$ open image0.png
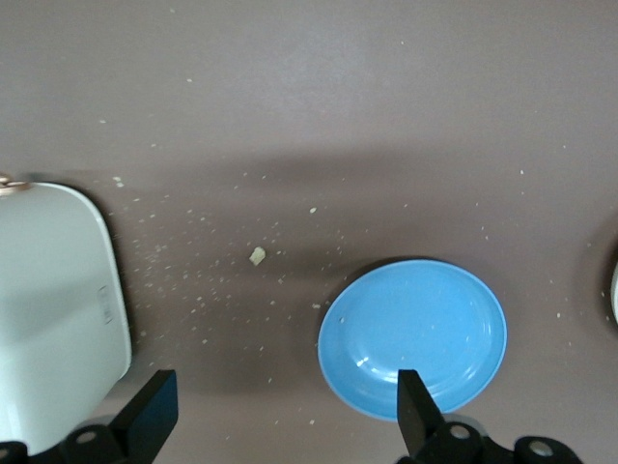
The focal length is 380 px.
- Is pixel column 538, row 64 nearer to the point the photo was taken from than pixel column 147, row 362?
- Yep.
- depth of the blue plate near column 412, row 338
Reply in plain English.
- Looks like 41.3 cm.
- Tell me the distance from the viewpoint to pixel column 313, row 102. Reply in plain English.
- Close to 34.3 cm.
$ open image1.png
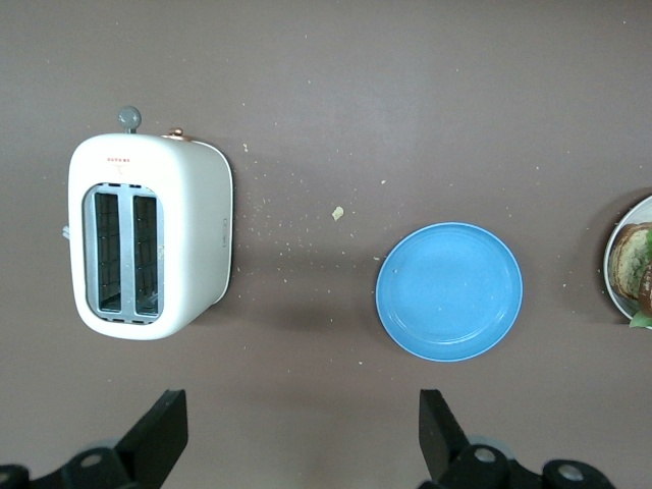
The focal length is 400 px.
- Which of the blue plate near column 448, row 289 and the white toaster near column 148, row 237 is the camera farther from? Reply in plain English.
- The blue plate sits farther back.
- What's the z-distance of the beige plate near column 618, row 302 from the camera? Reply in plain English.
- 53.0 cm.
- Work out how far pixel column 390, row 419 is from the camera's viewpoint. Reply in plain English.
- Depth: 60.4 cm.
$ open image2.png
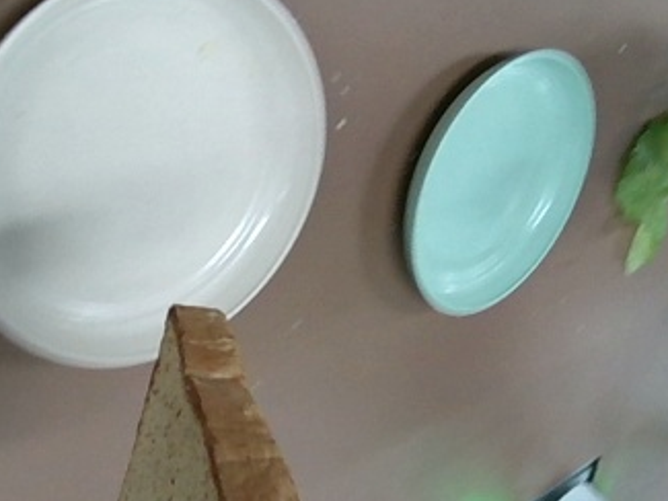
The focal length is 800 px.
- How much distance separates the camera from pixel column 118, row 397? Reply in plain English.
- Close to 44.7 cm.
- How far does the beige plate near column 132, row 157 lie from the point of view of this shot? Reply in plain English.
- Roughly 38.4 cm from the viewpoint.
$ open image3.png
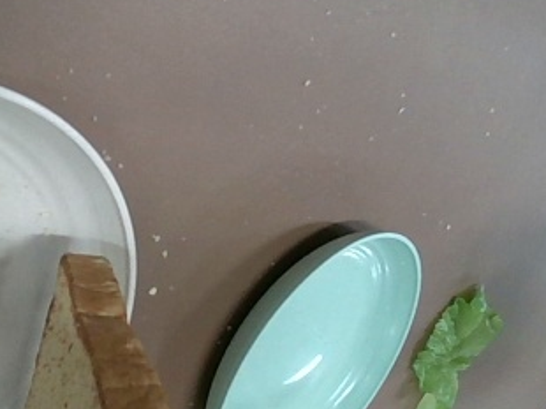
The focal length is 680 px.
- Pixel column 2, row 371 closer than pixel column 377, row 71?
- Yep.
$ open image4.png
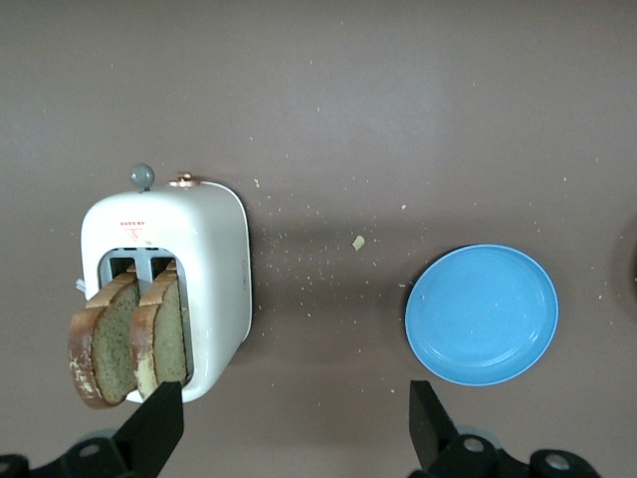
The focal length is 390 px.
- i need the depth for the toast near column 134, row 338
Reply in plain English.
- It's 30.7 cm away.
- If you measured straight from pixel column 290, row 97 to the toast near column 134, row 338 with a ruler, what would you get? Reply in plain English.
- About 33.1 cm.
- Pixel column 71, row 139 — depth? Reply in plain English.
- I'd say 50.8 cm.
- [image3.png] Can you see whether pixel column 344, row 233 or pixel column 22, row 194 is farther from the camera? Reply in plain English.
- That's pixel column 344, row 233.
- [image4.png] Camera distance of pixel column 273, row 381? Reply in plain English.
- The depth is 56.7 cm.
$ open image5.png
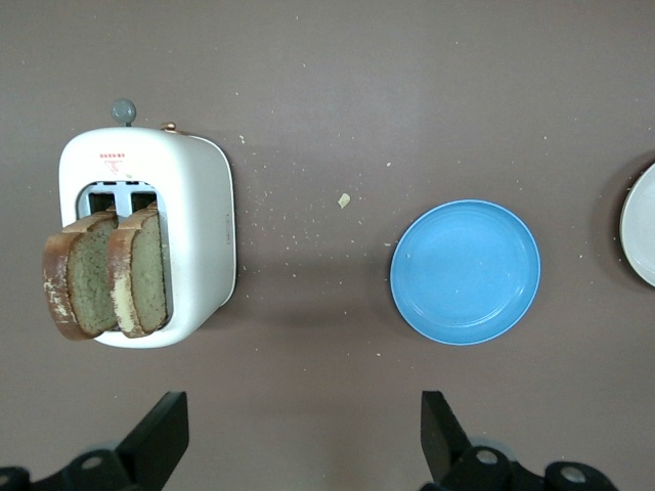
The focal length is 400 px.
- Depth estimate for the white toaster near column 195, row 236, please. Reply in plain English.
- Roughly 39.4 cm from the viewpoint.
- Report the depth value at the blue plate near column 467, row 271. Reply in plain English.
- It's 54.0 cm away.
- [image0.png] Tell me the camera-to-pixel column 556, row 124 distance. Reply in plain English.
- About 34.5 cm.
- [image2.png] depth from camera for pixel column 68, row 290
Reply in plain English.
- The camera is 38.5 cm from pixel column 68, row 290.
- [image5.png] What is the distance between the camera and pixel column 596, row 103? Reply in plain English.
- Maybe 50.1 cm.
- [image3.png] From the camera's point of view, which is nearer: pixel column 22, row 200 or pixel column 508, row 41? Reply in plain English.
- The nearer one is pixel column 22, row 200.
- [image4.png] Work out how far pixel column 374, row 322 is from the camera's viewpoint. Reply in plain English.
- I'd estimate 53.8 cm.
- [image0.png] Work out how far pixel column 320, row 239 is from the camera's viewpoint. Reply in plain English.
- Close to 38.4 cm.
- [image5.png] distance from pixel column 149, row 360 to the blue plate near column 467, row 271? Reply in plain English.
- roughly 47.2 cm
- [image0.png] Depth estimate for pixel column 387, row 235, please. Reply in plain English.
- 38.1 cm.
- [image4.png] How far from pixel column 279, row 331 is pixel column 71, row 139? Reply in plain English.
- The distance is about 38.0 cm.
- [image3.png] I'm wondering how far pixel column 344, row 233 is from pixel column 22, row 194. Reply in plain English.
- approx 25.0 cm
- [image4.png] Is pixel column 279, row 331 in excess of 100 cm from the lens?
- Nope.
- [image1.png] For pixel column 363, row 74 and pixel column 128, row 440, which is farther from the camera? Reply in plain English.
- Probably pixel column 363, row 74.
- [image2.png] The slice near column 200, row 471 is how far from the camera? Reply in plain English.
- About 17.1 cm from the camera.
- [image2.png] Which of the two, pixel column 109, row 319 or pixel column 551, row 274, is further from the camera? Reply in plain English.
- Probably pixel column 551, row 274.
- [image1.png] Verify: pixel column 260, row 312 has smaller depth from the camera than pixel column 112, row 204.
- Nope.
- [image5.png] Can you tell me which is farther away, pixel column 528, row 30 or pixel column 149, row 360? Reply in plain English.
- Pixel column 149, row 360, it's more distant.
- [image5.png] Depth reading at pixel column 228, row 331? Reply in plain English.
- It's roughly 56.8 cm from the lens.
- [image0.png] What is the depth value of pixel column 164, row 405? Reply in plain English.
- Roughly 13.8 cm.
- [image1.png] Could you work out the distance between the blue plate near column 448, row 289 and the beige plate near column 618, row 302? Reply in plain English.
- Somewhere around 22.6 cm.
